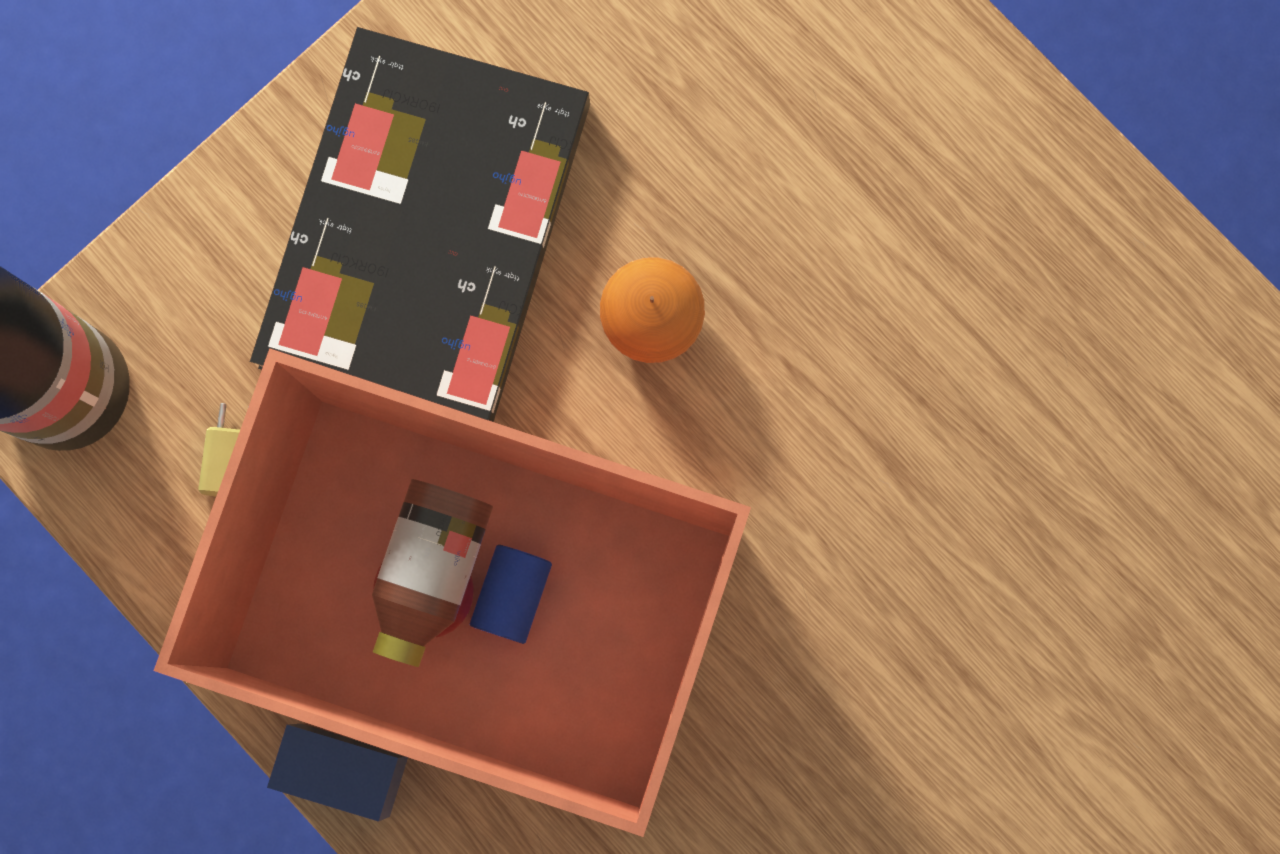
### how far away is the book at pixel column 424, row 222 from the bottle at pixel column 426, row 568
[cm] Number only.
25

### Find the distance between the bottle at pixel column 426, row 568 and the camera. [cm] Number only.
126

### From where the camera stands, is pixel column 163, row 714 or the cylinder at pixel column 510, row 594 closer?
cylinder at pixel column 510, row 594

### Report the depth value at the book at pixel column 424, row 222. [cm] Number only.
138

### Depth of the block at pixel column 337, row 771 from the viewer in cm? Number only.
131

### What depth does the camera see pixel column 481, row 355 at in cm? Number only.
137

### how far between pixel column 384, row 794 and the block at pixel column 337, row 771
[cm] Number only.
3

